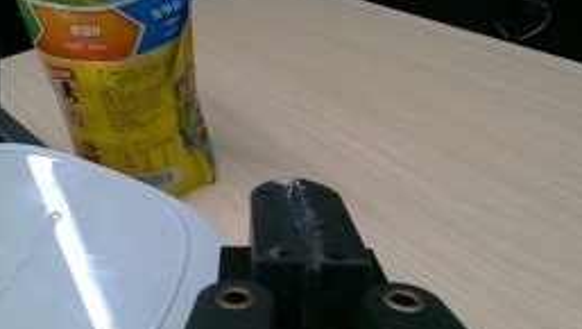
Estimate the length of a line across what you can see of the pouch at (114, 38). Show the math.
Actual size ≈ 8.9 cm
Opposite edges: (44, 67), (189, 8)
Size in the image = √((189 - 44)² + (67 - 8)²) = 157 px
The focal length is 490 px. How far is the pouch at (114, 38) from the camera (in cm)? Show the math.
Depth = focal length · actual size / size in the image = 490 · 8.9 / 157 = 27.8 cm
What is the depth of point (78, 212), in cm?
12.2
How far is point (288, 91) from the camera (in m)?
0.431
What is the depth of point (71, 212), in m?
0.122
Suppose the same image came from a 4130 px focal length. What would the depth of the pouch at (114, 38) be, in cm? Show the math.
Depth = focal length · actual size / size in the image = 4130 · 8.9 / 157 = 234.1 cm
